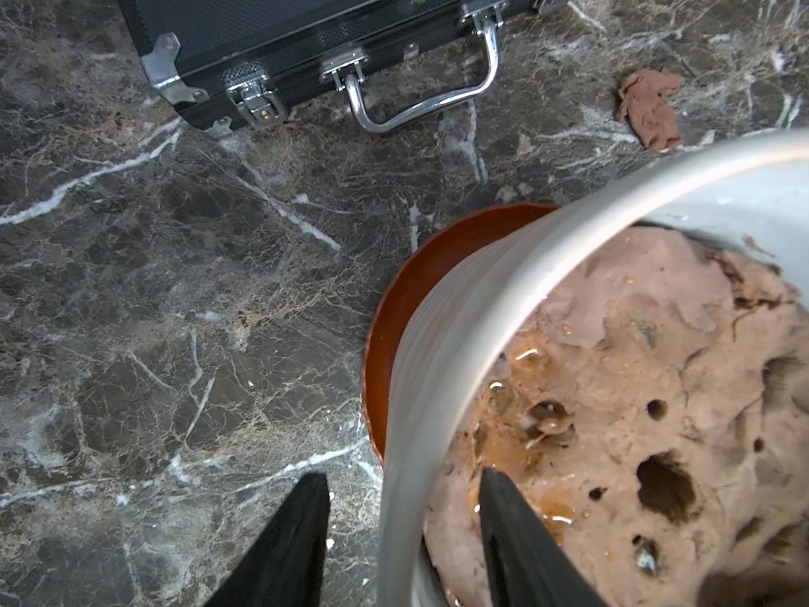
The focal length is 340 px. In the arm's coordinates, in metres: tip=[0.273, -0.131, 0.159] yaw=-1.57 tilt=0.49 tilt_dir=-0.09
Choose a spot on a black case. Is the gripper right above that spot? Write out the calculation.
Black case: pixel (234, 57)
Where the gripper would land: (403, 487)
Gap right in the image ~ -0.083 m
Gap up in the image ~ 0.167 m
Image right, in the arm's axes = (cos(yaw), sin(yaw)) = (cos(-1.57), sin(-1.57)) = (0.001, -1.000)
Image up, in the arm's axes = (-sin(yaw), cos(yaw)) = (1.000, 0.001)
Move = gap right * image right + gap up * image up = -0.083 * (0.001, -1.000) + 0.167 * (1.000, 0.001) = (0.167, 0.083) m
Goal = tip + move = (0.273, -0.131) + (0.167, 0.083) = (0.440, -0.048) m
Distance to move = sqrt(0.167**2 + 0.083**2) = 0.186 m
Lined up (within 0.02 m)? 0.186 >= 0.02, so no
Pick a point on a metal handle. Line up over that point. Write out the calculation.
Metal handle: pixel (457, 95)
Where the gripper would land: (403, 487)
Gap right in the image ~ 0.043 m
Gap up in the image ~ 0.178 m
Image right, in the arm's axes = (cos(yaw), sin(yaw)) = (cos(-1.57), sin(-1.57)) = (0.001, -1.000)
Image up, in the arm's axes = (-sin(yaw), cos(yaw)) = (1.000, 0.001)
Move = gap right * image right + gap up * image up = 0.043 * (0.001, -1.000) + 0.178 * (1.000, 0.001) = (0.178, -0.043) m
Goal = tip + move = (0.273, -0.131) + (0.178, -0.043) = (0.451, -0.174) m
Distance to move = sqrt(0.178**2 + (-0.043)**2) = 0.183 m
Lined up before moving (within 0.02 m)? 0.183 >= 0.02, so no
